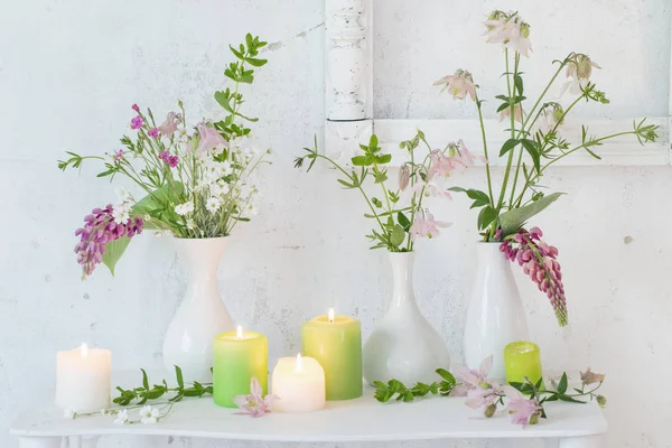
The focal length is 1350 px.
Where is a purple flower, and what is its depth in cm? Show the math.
Location: (539, 266)
Edges: (518, 231), (567, 322)
Size in pixels = sqrt((567 - 518)**2 + (322 - 231)**2) = 103 px
Actual size ~ 13.4 cm
Depth = focal length * actual size / size in pixels = 1350 * 13.4 / 103 = 175.6 cm
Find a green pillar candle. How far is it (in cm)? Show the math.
Location: (336, 353)
Edges: (324, 315), (350, 399)
Size in pixels = sqrt((350 - 324)**2 + (399 - 315)**2) = 88 px
Actual size ~ 11.4 cm
Depth = focal length * actual size / size in pixels = 1350 * 11.4 / 88 = 174.9 cm
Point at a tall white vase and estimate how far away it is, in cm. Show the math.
Location: (197, 310)
Edges: (189, 380), (206, 239)
Size in pixels = sqrt((206 - 189)**2 + (380 - 239)**2) = 142 px
Actual size ~ 19.0 cm
Depth = focal length * actual size / size in pixels = 1350 * 19.0 / 142 = 180.6 cm
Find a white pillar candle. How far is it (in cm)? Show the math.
Location: (83, 379)
Edges: (80, 411), (85, 344)
Size in pixels = sqrt((85 - 80)**2 + (411 - 344)**2) = 67 px
Actual size ~ 8.5 cm
Depth = focal length * actual size / size in pixels = 1350 * 8.5 / 67 = 171.3 cm
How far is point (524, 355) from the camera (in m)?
1.732
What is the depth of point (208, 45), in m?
1.946
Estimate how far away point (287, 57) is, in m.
1.944
